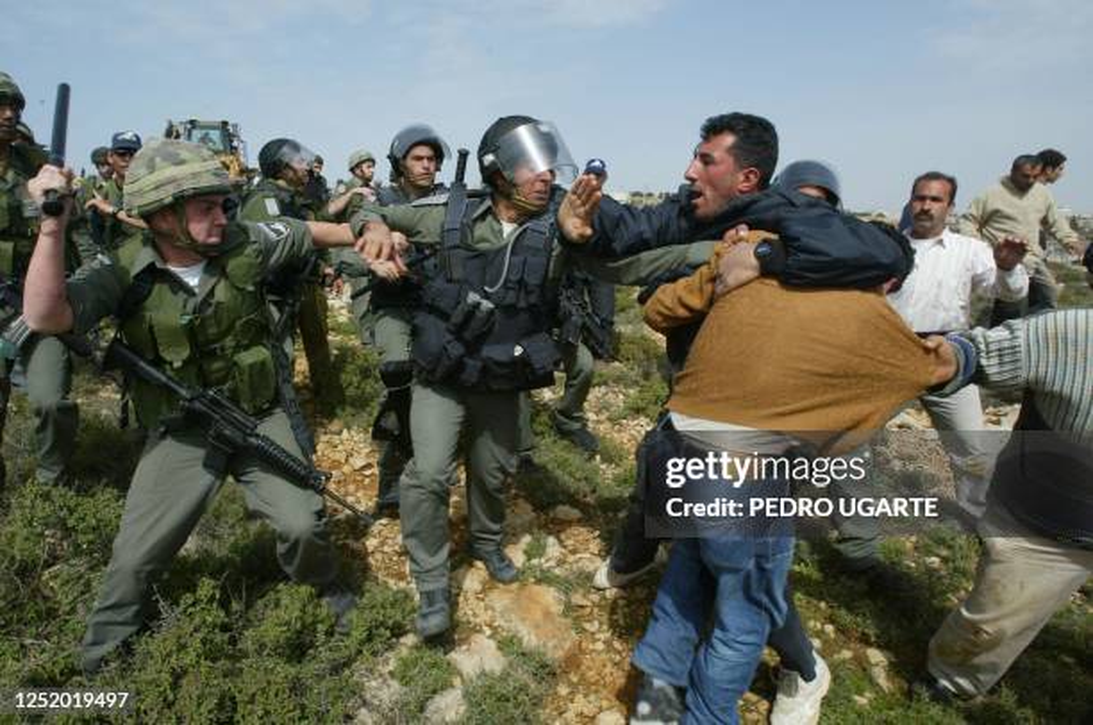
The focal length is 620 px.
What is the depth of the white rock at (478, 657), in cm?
311.5
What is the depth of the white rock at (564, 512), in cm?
435.2
